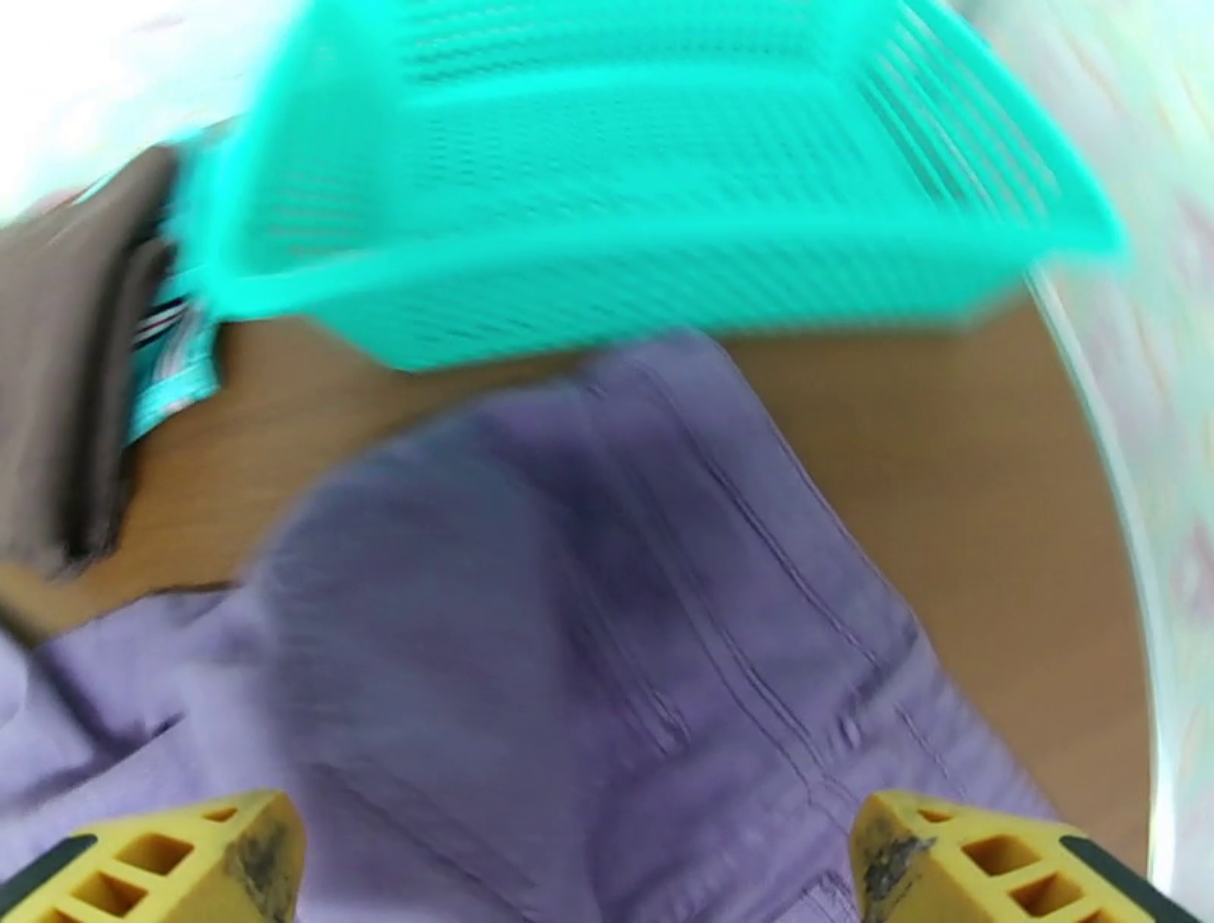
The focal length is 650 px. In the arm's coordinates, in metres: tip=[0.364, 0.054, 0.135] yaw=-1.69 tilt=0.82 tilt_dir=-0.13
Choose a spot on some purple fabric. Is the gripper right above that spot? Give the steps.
Purple fabric: pixel (571, 661)
Where the gripper would land: (602, 768)
Gap right in the picture ≈ -0.010 m
Gap up in the picture ≈ 0.038 m
Picture right, in the arm's axes = (cos(yaw), sin(yaw)) = (cos(-1.69), sin(-1.69)) = (-0.119, -0.993)
Picture up, in the arm's axes = (-sin(yaw), cos(yaw)) = (0.993, -0.119)
Move = gap right · picture right + gap up · picture up = -0.010 · (-0.119, -0.993) + 0.038 · (0.993, -0.119) = (0.039, 0.005) m
Target = tip + move = (0.364, 0.054) + (0.039, 0.005) = (0.403, 0.059) m
Length of the move = √(0.039² + 0.005²) = 0.039 m
Lined up (within 0.02 m)? 0.039 ≥ 0.02, so no
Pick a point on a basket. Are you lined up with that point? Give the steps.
Basket: pixel (457, 181)
Where the gripper would land: (602, 768)
Gap right in the picture ≈ -0.069 m
Gap up in the picture ≈ 0.267 m
Picture right, in the arm's axes = (cos(yaw), sin(yaw)) = (cos(-1.69), sin(-1.69)) = (-0.119, -0.993)
Picture up, in the arm's axes = (-sin(yaw), cos(yaw)) = (0.993, -0.119)
Move = gap right · picture right + gap up · picture up = -0.069 · (-0.119, -0.993) + 0.267 · (0.993, -0.119) = (0.273, 0.037) m
Target = tip + move = (0.364, 0.054) + (0.273, 0.037) = (0.637, 0.091) m
Length of the move = √(0.273² + 0.037²) = 0.275 m
Lined up (within 0.02 m)? 0.275 ≥ 0.02, so no
